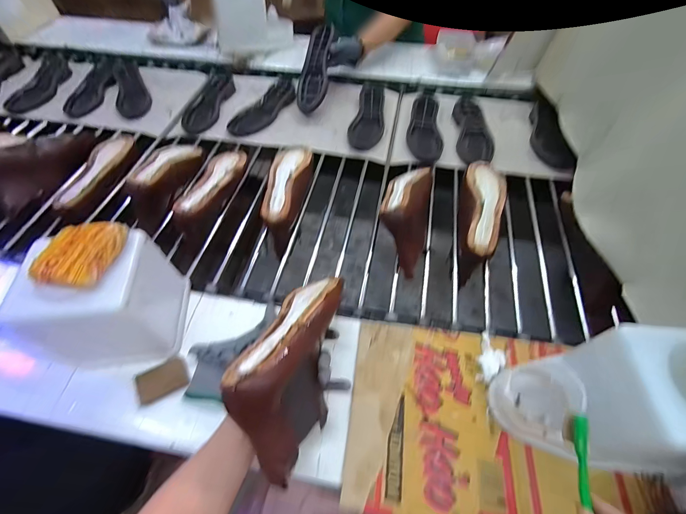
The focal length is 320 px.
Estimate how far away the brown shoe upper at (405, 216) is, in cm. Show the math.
Edges: (420, 167), (406, 278)
True span ≈ 23.2 cm
Span in pixels = √((420 - 406)² + (278 - 167)²) = 112 px
Distance from the camera = focal length · true span / span in pixels = 320 · 23.2 / 112 = 66.3 cm
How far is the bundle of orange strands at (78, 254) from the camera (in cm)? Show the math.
Edges: (29, 276), (128, 228)
True span ≈ 13.9 cm
Span in pixels = √((128 - 29)² + (276 - 228)²) = 110 px
Distance from the camera = focal length · true span / span in pixels = 320 · 13.9 / 110 = 40.4 cm
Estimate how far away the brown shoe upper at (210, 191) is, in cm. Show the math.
Edges: (242, 151), (186, 240)
True span ≈ 23.6 cm
Span in pixels = √((242 - 186)² + (240 - 151)²) = 105 px
Distance from the camera = focal length · true span / span in pixels = 320 · 23.6 / 105 = 71.9 cm
